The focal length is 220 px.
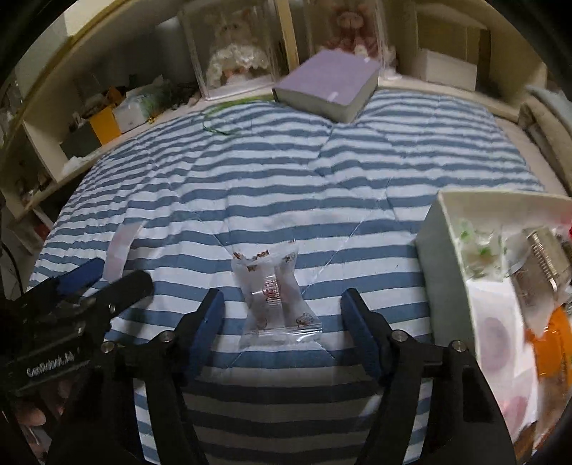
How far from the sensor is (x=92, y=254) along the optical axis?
0.16 meters

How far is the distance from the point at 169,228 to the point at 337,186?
13.6 centimetres

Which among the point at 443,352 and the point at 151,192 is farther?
the point at 151,192

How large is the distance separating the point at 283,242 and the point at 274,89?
0.21m

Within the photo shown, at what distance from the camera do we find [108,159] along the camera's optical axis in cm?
27.8

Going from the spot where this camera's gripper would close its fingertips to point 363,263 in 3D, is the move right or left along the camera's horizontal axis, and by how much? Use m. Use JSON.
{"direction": "right", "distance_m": 0.049}

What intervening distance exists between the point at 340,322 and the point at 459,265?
0.230ft

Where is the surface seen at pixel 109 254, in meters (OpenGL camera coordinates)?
(-0.139, -0.016, -0.138)

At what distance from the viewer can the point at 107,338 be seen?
114 mm

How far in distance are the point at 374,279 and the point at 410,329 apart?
0.04 m

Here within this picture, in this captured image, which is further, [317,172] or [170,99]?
[170,99]

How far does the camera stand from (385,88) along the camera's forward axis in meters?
0.26

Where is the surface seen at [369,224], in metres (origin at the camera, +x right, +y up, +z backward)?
(0.060, 0.007, -0.142)

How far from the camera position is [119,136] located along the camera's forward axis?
379 millimetres

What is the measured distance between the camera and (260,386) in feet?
0.32

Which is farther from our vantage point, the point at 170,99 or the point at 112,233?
the point at 170,99

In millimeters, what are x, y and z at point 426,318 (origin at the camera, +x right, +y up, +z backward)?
(86, -49, -104)

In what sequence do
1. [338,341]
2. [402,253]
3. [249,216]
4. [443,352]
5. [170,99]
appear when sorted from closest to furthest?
[443,352] → [338,341] → [402,253] → [249,216] → [170,99]

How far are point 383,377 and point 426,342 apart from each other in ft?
0.20

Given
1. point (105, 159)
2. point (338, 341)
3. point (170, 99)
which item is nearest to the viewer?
point (338, 341)

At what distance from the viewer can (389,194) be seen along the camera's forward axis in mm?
154

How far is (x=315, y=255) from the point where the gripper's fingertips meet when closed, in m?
0.03

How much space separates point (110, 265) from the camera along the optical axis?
0.443 feet

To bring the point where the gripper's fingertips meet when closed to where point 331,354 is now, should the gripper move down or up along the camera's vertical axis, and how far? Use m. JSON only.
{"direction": "down", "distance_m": 0.027}

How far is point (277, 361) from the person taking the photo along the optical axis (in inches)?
4.10

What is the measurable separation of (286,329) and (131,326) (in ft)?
0.36

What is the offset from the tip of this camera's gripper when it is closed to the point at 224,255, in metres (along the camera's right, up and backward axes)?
(-0.039, 0.023, -0.015)
